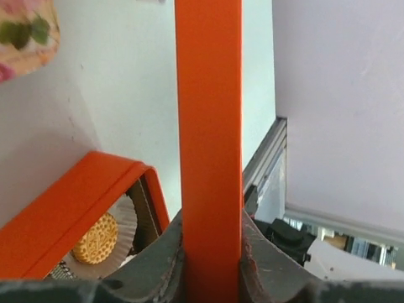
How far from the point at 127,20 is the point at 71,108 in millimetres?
98

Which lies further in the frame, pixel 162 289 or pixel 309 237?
pixel 309 237

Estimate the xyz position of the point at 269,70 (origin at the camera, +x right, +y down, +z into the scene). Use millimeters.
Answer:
(127, -152, 684)

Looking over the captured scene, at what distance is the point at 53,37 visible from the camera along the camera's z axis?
251 millimetres

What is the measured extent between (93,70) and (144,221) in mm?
147

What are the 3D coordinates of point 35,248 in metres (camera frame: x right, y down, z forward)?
(-0.107, 0.063, 0.234)

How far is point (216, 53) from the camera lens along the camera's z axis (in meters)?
0.08

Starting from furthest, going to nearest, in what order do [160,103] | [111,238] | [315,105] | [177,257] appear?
[315,105] → [160,103] → [111,238] → [177,257]

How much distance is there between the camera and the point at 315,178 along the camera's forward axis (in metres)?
0.90

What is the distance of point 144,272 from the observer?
79mm

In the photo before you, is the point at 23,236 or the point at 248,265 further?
the point at 23,236

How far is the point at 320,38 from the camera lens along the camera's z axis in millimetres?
689

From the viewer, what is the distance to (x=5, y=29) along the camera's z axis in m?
0.23

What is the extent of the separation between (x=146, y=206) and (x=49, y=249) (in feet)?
0.37

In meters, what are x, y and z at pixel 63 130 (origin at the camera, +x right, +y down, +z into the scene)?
(-0.108, -0.016, 0.288)

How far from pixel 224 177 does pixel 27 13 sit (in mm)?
215

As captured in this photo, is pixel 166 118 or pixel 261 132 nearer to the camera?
pixel 166 118

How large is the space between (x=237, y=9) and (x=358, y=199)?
2.915 feet

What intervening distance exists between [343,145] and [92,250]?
0.65m

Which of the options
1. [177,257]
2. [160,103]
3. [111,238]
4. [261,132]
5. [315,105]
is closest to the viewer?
[177,257]

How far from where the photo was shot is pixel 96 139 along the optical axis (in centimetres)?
32.0

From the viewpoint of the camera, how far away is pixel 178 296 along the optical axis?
84 millimetres

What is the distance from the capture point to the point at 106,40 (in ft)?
1.02
